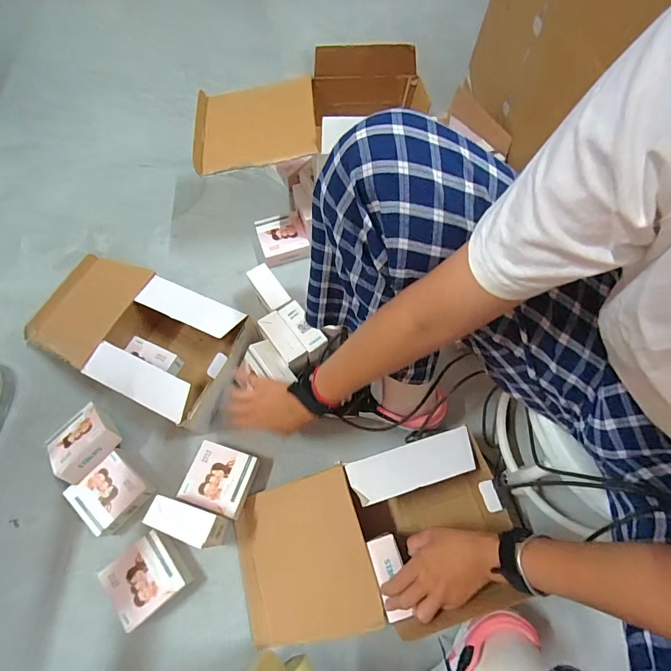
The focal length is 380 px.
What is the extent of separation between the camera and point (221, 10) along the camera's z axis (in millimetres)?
1081

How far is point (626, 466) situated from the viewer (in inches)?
15.40

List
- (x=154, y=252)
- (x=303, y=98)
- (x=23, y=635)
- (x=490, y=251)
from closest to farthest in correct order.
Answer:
(x=490, y=251) < (x=23, y=635) < (x=303, y=98) < (x=154, y=252)

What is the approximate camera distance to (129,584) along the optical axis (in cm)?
53.1

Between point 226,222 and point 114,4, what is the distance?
73.5cm

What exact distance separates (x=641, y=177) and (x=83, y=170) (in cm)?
107.5

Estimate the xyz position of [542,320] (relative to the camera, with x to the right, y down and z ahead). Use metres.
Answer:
(0.200, -0.014, 0.375)

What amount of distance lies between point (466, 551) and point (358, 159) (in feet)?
1.453

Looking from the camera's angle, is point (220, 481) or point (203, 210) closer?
point (220, 481)

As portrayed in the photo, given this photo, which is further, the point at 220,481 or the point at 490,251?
the point at 220,481

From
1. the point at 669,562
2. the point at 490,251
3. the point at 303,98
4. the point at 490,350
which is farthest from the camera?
the point at 303,98

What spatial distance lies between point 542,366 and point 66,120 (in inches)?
45.46

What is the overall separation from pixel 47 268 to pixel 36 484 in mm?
463

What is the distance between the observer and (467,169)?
328 millimetres

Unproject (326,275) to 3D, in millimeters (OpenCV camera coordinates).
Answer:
(-12, -74, 478)

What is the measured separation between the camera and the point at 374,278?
1.285ft

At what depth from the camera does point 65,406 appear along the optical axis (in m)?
0.700

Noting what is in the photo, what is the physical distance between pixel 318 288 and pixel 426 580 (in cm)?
37.9

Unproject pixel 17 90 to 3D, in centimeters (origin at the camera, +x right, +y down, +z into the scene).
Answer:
(-75.8, -58.3, 90.2)

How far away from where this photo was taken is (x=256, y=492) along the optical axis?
2.005 ft

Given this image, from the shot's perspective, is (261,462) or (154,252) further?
(154,252)

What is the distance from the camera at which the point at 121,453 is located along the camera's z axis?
62.8 cm

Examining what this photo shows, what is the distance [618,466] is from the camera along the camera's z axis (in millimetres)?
401
